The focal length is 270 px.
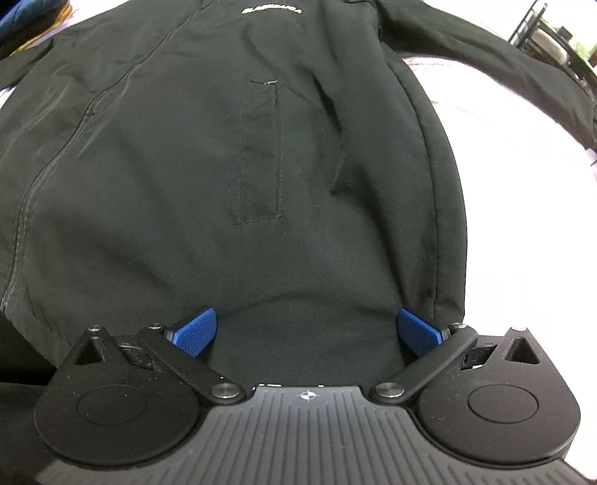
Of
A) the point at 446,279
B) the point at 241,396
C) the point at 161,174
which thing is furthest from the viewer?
the point at 161,174

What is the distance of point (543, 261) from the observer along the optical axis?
0.463 ft

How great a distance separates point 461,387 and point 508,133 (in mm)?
233

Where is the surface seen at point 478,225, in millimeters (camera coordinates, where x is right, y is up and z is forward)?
(104, 12, 148)

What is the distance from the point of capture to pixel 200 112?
194 mm

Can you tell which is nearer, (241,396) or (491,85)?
(241,396)

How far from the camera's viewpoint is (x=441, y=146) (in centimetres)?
15.5

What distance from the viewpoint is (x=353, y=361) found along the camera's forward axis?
137 millimetres

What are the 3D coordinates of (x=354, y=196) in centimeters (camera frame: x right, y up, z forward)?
(2.9, 3.0, 16.8)

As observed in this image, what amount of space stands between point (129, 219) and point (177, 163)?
5.1 centimetres

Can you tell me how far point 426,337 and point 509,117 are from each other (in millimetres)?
234

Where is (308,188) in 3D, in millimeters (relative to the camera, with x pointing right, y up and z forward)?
(2, 35, 173)

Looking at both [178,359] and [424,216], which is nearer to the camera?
[178,359]

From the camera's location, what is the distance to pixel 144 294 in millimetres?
152

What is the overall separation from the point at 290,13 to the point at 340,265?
0.280 meters

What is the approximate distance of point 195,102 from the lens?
19.7 centimetres

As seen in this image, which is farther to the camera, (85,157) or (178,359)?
(85,157)

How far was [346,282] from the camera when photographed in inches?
5.90

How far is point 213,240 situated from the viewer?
6.36 inches

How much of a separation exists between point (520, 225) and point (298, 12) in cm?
30.0

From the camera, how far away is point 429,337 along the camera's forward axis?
99 millimetres

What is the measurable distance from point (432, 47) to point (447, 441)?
0.335 meters

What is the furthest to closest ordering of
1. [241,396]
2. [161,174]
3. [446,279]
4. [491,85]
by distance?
[491,85]
[161,174]
[446,279]
[241,396]
